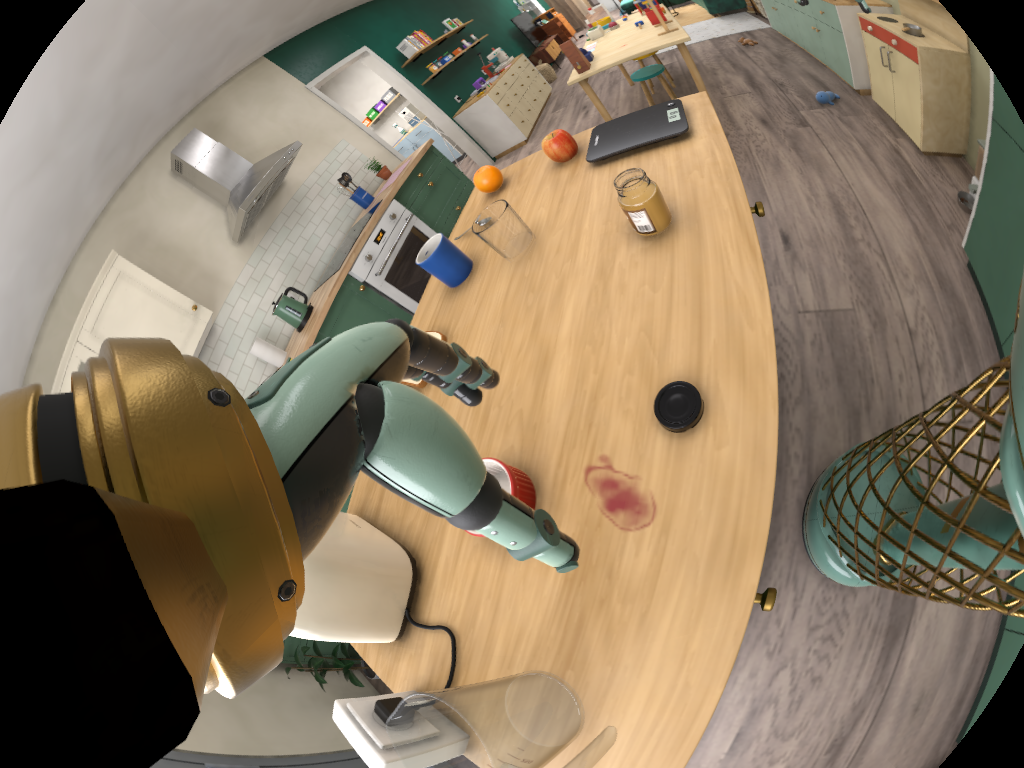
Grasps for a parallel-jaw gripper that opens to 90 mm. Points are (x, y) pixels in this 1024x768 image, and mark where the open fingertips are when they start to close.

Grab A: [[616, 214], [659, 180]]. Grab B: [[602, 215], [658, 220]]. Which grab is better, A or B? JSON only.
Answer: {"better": "A", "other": "misses"}

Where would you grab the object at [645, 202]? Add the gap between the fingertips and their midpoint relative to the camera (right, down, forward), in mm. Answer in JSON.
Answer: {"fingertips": [[614, 209], [664, 185]], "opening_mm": 77, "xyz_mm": [167, -244, 386]}

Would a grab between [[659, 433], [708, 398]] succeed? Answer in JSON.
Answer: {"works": true}

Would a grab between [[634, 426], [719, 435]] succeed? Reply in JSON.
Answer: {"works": false, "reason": "slips"}

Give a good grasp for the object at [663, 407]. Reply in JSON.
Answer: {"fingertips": [[651, 427], [707, 388]]}

